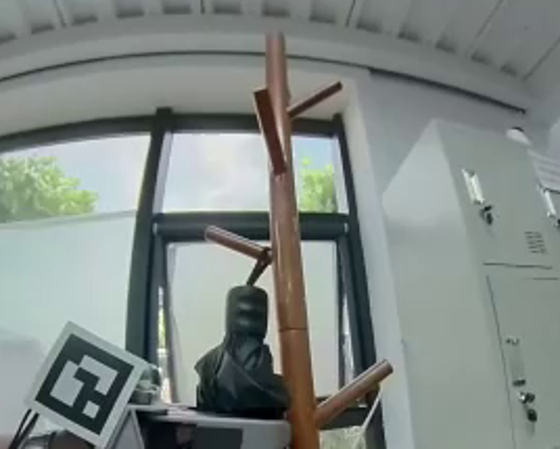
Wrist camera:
When the surface at (383, 285) and the surface at (301, 379) are compared by camera distance, the farther is the surface at (383, 285).
Between the surface at (485, 191) and the surface at (159, 46), the one more in the foreground is the surface at (485, 191).
The range from the camera to the surface at (395, 264) is 102.5 cm.
As far as I can tell, the surface at (174, 395) is 115.3 cm from the camera.
